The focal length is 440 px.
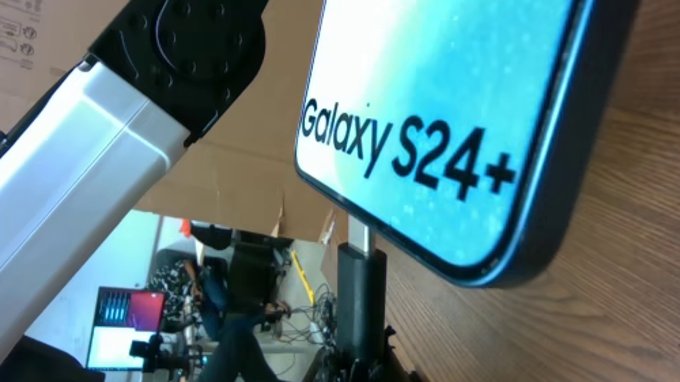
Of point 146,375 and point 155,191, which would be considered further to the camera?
point 146,375

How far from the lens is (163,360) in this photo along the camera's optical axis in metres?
2.067

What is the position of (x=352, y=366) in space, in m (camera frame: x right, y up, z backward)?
(0.002, -0.032, -0.080)

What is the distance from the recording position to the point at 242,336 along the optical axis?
6.690 ft

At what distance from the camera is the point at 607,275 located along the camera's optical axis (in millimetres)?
342

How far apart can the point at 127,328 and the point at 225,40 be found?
2.528 metres

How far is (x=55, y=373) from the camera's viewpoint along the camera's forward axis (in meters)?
0.275

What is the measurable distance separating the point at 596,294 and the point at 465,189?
0.365m

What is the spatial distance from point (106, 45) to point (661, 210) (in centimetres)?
36.7

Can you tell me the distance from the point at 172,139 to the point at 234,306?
3292 millimetres

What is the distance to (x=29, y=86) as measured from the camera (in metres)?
0.695

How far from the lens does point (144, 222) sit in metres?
3.582

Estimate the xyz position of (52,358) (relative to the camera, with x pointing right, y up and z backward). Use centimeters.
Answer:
(-18.2, -10.6, -28.5)

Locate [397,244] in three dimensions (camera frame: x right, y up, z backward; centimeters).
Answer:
(0.9, -0.8, -6.4)

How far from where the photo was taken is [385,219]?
67mm

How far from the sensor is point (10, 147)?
21.0cm

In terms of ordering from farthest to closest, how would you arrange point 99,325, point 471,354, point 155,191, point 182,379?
point 99,325 → point 182,379 → point 155,191 → point 471,354

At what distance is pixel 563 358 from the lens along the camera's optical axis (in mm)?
361

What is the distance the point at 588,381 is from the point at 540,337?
5.7 centimetres

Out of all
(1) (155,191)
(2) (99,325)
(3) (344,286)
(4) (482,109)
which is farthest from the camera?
(2) (99,325)

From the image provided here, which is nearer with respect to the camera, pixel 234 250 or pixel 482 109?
pixel 482 109

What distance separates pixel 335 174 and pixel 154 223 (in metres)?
3.824

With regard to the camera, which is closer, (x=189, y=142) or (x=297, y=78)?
(x=189, y=142)
